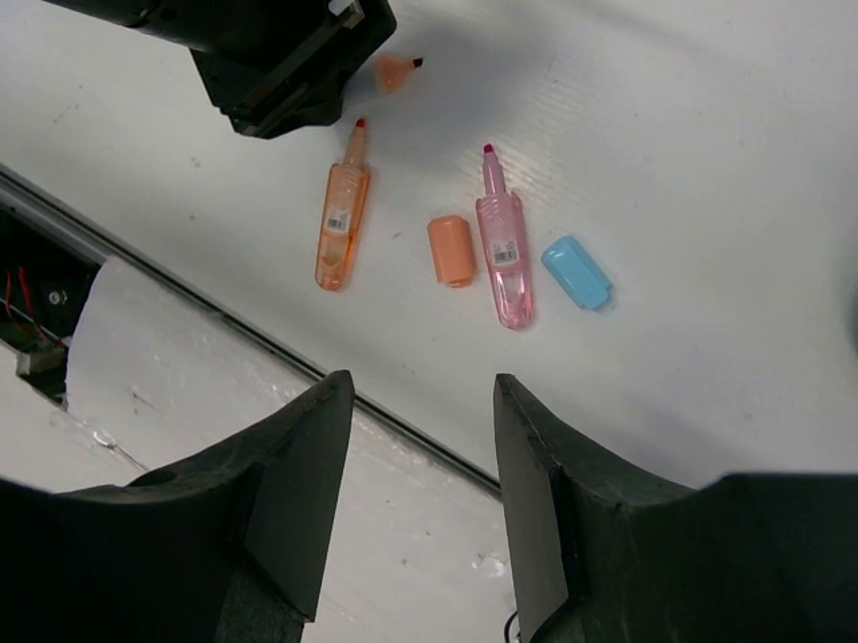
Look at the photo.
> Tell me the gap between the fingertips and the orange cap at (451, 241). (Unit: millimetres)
189 millimetres.
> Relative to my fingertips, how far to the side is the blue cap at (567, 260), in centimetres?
8.0 centimetres right.
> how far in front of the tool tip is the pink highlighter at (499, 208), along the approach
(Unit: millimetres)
176 millimetres.
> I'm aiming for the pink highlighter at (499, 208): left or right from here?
Right.
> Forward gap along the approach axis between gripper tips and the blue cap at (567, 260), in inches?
5.7 inches.
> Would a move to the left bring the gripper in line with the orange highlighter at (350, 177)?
Yes.
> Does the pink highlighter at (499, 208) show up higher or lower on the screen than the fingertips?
Higher.
